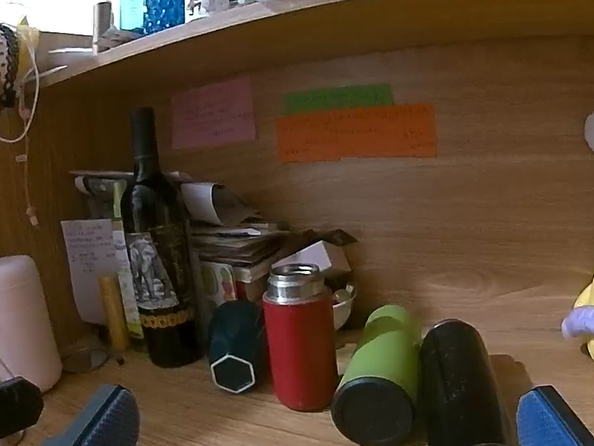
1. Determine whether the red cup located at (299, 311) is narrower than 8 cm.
yes
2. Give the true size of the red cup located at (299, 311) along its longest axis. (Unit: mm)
133
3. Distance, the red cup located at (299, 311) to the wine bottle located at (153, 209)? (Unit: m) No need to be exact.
0.21
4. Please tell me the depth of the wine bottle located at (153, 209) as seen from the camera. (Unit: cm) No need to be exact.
46
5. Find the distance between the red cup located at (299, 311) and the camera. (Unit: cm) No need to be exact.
38
